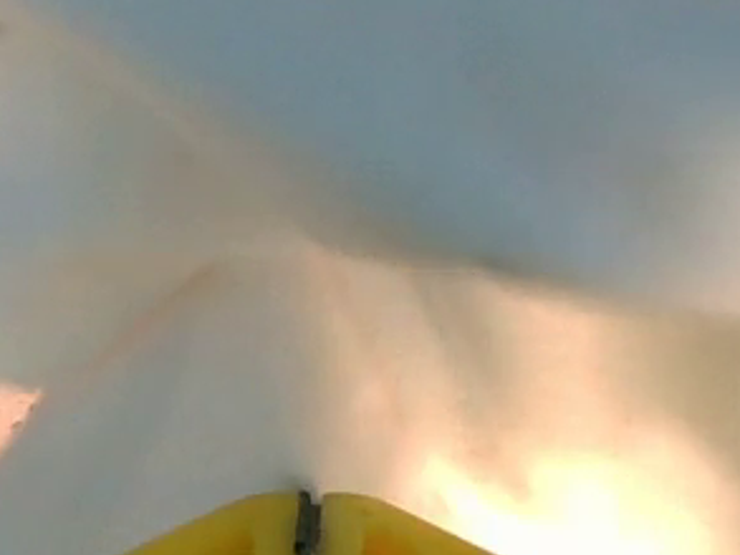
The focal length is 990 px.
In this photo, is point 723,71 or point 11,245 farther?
point 723,71

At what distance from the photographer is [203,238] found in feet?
0.460

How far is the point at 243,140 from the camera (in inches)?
5.39

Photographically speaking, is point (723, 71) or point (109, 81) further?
point (723, 71)

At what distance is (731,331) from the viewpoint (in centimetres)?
15.7

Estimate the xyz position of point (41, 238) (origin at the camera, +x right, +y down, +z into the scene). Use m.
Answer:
(-0.046, -0.005, 0.133)

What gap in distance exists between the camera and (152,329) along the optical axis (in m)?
0.142

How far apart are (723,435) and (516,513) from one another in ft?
0.117

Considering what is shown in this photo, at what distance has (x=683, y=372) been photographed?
15.7 cm

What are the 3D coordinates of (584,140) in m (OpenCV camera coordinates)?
(0.032, -0.021, 0.149)

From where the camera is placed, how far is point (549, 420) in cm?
15.3

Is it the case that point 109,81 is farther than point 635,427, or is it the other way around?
point 635,427

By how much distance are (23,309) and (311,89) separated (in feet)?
0.166

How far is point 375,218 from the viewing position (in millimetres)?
143

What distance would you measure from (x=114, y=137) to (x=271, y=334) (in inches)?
1.42

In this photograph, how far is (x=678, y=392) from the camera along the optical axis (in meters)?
0.158

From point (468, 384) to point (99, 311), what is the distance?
5.5cm

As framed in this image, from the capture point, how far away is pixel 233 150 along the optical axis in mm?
137

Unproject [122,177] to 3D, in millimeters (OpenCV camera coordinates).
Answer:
(-35, -14, 135)
